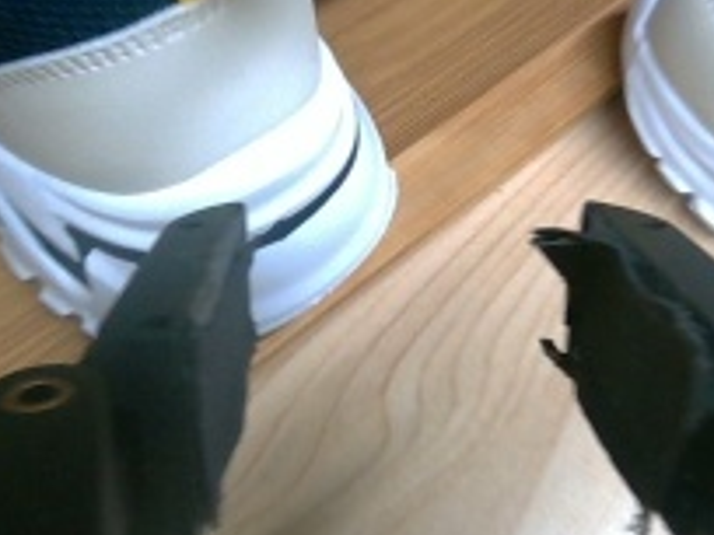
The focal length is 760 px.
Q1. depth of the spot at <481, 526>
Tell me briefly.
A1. Estimated at 6.1 inches.

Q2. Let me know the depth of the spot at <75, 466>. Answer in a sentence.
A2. I'd estimate 2.5 inches.

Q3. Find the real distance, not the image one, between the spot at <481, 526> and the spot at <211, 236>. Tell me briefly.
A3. Best guess: 3.6 inches.

